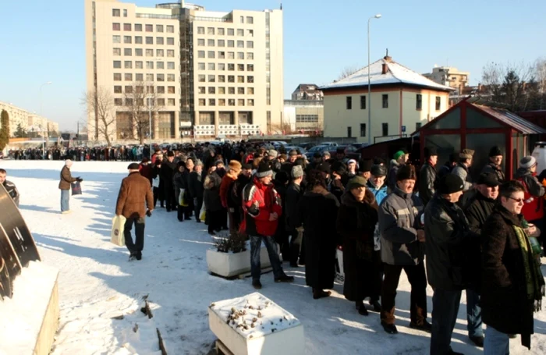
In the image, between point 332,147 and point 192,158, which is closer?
point 192,158

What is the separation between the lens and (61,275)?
834 centimetres

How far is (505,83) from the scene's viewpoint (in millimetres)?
48500

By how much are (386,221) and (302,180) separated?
3592 mm

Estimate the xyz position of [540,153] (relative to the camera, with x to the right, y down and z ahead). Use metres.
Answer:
(6.73, -0.61, 12.14)

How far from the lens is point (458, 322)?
5.75 metres

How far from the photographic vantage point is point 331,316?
607cm

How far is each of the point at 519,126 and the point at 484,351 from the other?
35.7 ft

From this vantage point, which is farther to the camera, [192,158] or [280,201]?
[192,158]

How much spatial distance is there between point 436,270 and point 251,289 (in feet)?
10.9

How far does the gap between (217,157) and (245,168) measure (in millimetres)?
4207

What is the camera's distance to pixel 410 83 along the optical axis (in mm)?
47875

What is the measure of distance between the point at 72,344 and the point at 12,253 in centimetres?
121

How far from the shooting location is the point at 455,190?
14.4ft

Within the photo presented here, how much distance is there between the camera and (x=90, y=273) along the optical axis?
8391 mm

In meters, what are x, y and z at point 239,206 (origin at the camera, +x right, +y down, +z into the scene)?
(-0.66, 0.58, 9.66)

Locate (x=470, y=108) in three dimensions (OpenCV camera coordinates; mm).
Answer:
(5604, -1967, 13703)

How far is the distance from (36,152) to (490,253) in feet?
193

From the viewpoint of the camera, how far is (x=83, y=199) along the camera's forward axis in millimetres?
18344

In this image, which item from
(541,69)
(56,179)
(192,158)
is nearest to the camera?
(192,158)

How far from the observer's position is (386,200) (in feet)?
16.9

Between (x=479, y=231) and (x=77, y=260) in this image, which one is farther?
(x=77, y=260)

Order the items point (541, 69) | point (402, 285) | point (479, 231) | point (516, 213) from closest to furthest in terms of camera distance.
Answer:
1. point (516, 213)
2. point (479, 231)
3. point (402, 285)
4. point (541, 69)
